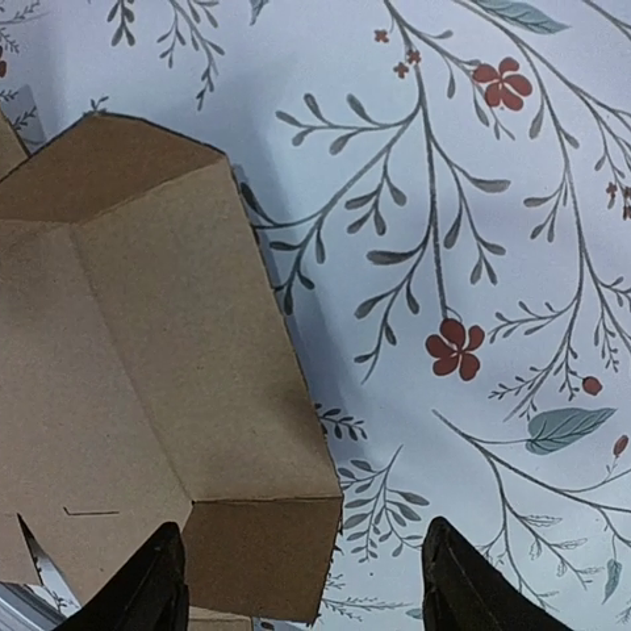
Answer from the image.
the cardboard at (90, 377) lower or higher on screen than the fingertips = higher
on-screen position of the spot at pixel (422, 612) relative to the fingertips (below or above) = below
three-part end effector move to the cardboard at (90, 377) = left by 0.072 m, up by 0.007 m and forward by 0.057 m
